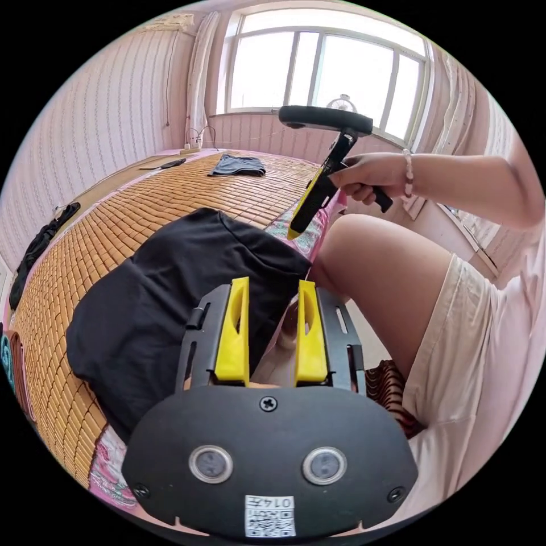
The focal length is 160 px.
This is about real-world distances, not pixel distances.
> Q: distance between the point at (231, 245) and the point at (342, 358)?
Best guess: 31.7 cm.
> Q: distance between the point at (152, 333) and the point at (264, 140)?
Best guess: 218.2 cm.
> Q: distance between the point at (276, 189) and the point at (155, 359)?
Best guess: 65.7 cm.
> distance from camera to the point at (264, 140)?
Around 150.5 cm.
> Tell me the distance from the camera to the point at (152, 333).
That's 20.1 cm.
> How much distance separates the camera from the point at (155, 359)?
Estimated at 18.2 cm.
> Compare the point at (342, 358) with the point at (156, 251): which one is closer to the camera?
The point at (342, 358) is closer to the camera.
